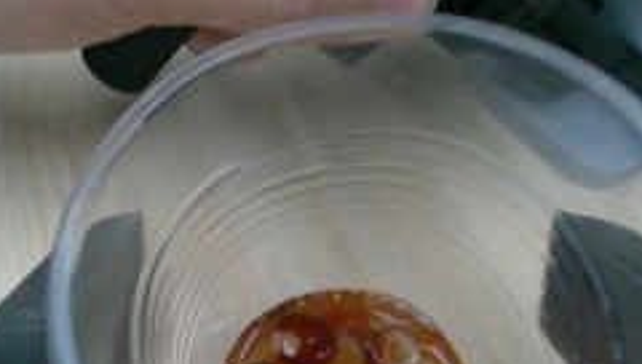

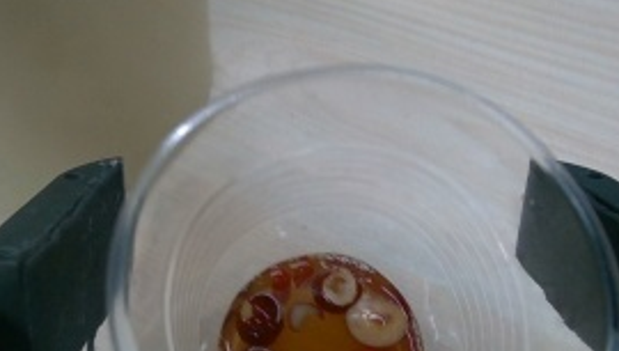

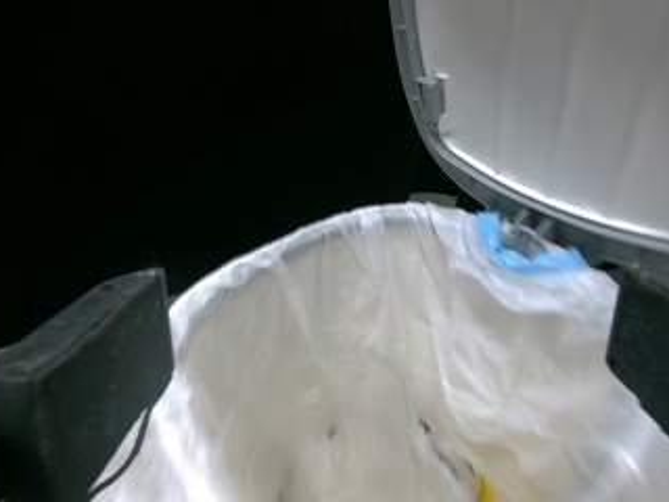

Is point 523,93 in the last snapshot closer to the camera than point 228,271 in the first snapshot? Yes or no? No.
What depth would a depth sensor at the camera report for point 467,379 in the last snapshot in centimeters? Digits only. 30.9
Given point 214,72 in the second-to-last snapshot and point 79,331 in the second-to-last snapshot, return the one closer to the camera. point 79,331 in the second-to-last snapshot
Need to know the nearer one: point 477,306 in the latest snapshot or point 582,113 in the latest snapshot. point 582,113 in the latest snapshot
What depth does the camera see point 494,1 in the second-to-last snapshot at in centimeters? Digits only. 24.4
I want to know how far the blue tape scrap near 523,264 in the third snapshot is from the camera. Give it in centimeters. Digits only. 24.0
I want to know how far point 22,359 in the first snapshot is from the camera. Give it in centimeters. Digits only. 6.5
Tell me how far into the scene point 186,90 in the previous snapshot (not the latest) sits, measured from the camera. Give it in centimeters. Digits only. 18.1
